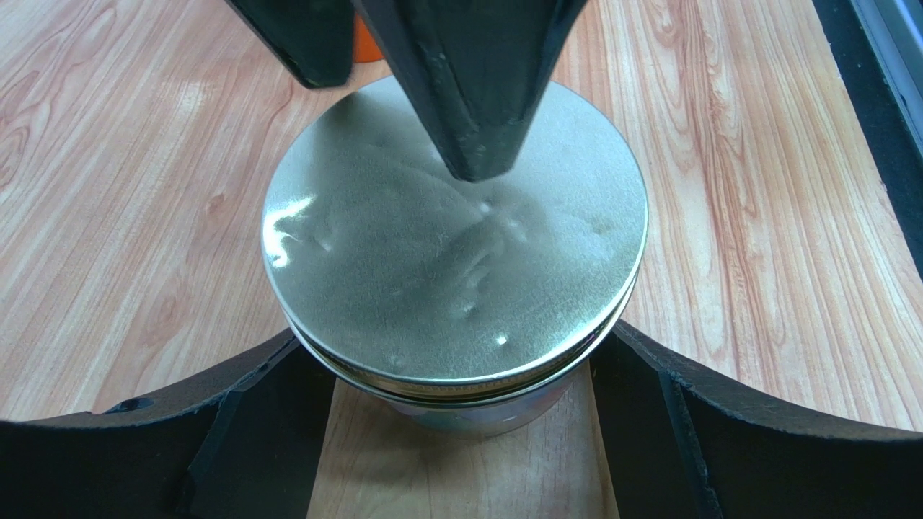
- fingertip-to-lid @ (455,238) distance (cm): 6
